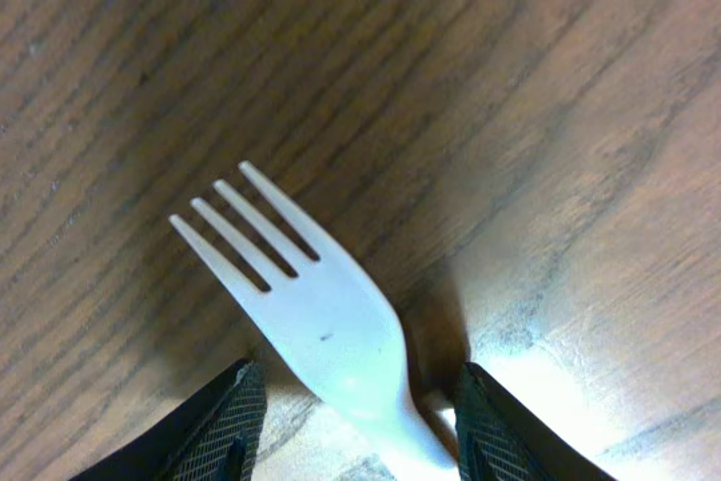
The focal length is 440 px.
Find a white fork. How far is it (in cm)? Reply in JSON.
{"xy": [323, 315], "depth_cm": 8.9}
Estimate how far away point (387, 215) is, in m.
0.086
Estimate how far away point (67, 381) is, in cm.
9.7
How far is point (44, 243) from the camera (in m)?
0.089
